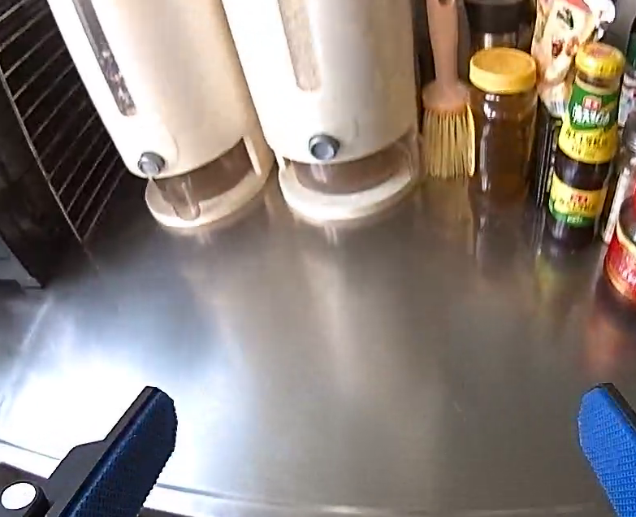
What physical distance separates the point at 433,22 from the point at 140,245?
377 millimetres

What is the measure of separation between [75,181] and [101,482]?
53.2 cm

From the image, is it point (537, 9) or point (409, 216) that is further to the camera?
point (409, 216)

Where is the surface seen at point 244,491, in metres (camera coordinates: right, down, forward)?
(-0.056, 0.166, 0.329)

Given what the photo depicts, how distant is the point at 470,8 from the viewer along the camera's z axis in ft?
1.315

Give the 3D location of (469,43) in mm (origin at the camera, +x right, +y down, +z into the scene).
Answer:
(140, -204, 425)

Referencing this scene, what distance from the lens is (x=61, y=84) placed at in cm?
47.8

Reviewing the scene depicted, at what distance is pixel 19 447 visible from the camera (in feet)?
1.254

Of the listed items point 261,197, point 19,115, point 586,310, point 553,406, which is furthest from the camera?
point 261,197

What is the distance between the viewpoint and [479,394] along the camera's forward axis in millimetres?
341

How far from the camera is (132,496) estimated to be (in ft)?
0.296

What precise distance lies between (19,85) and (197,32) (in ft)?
0.628

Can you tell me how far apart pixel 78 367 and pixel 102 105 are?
0.813 ft

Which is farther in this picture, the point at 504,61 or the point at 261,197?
the point at 261,197

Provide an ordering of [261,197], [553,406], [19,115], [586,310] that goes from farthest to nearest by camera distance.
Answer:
1. [261,197]
2. [19,115]
3. [586,310]
4. [553,406]

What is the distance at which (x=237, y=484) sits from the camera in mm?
333

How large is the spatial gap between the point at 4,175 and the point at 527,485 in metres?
0.552

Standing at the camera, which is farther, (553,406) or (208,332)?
(208,332)

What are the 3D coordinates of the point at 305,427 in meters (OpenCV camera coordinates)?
(-0.011, 0.124, 0.355)

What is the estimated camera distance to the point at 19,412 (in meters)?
0.408

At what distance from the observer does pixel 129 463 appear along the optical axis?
0.299 ft

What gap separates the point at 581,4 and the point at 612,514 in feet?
1.239

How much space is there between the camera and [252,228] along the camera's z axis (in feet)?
1.676
